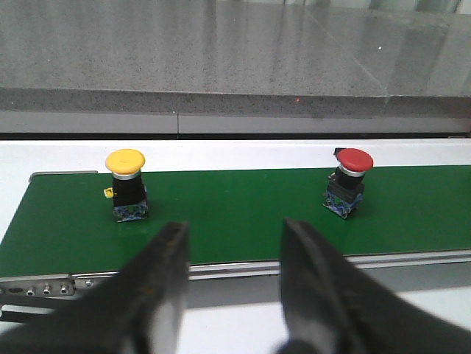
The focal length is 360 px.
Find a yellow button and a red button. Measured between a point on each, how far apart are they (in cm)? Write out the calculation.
Yellow button: pixel (125, 161), depth ≈ 36.7 cm
Red button: pixel (355, 160), depth ≈ 40.2 cm
Gap in the image plane ≈ 24.5 cm
Depth gap = 40.2 - 36.7 = 3.5 cm
Straight-line distance = √(gap in the image plane² + depth gap²) = √(24.5² + 3.5²) = 24.7 cm
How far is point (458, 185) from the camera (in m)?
0.48
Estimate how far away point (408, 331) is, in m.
0.06
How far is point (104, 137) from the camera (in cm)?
64.1
